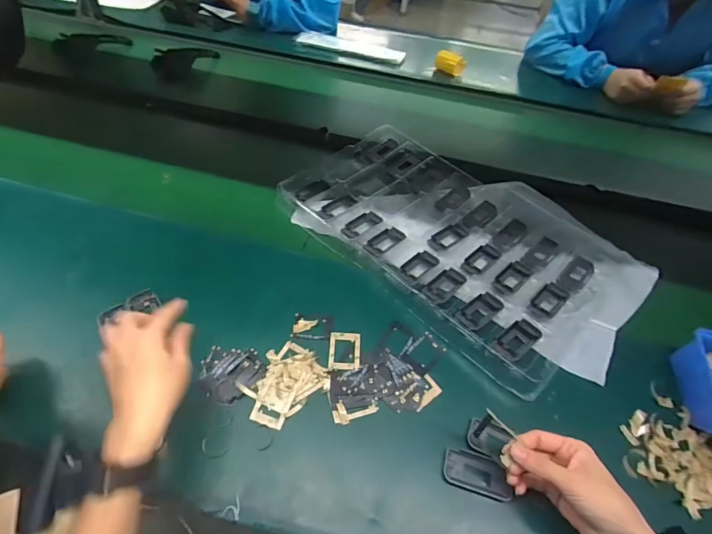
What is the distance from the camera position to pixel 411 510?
1.374ft

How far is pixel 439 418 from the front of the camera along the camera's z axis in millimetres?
480

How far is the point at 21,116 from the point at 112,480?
1.093 meters

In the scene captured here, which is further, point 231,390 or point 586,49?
point 586,49

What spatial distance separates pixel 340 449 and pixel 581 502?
0.240 m

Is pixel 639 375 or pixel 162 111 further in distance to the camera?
pixel 162 111

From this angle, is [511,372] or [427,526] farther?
[511,372]

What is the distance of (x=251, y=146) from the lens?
3.946ft

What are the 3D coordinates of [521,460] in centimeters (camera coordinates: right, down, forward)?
(16.4, 19.1, 39.1)

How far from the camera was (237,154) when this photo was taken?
1221 mm

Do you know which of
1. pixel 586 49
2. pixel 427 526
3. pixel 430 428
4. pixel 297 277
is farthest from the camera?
pixel 586 49

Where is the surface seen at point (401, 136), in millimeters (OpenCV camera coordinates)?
(95, -270, 828)

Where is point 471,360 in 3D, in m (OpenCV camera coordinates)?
(0.150, 0.123, 0.518)

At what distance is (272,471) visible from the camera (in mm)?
434

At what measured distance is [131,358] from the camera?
1.254ft

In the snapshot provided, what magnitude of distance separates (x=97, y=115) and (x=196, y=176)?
1.927ft

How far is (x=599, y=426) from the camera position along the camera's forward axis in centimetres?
47.6

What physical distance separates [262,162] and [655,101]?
1116mm

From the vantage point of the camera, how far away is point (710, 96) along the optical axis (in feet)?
3.793

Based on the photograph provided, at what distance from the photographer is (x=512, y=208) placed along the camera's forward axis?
70.5 centimetres

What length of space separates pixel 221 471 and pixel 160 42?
117.6 centimetres

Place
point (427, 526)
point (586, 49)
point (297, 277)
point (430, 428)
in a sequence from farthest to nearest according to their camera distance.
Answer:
point (586, 49) → point (297, 277) → point (430, 428) → point (427, 526)

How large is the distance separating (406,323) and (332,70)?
3.098 ft
